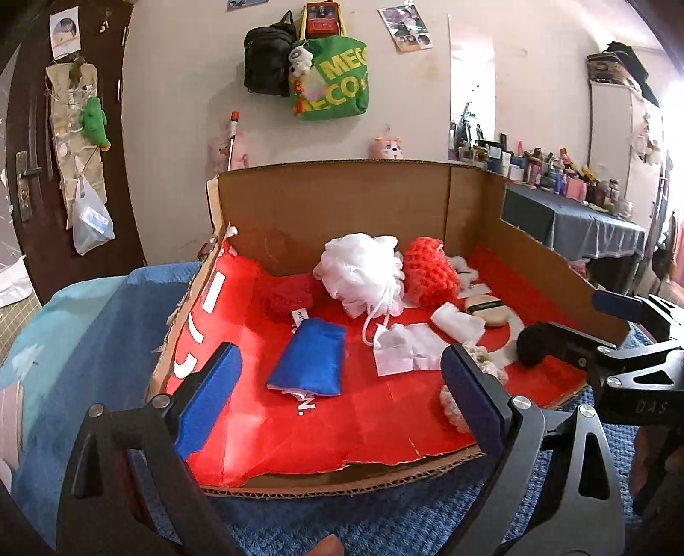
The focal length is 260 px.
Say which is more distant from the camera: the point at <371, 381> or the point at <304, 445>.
The point at <371, 381>
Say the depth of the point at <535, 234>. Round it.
Approx. 29 inches
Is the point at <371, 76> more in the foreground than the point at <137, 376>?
Nope
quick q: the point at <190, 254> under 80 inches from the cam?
Yep
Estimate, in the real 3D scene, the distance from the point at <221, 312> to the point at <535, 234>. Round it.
Approx. 38 inches
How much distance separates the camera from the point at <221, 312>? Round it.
Approx. 8 inches
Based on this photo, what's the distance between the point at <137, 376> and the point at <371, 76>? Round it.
Approx. 51 inches
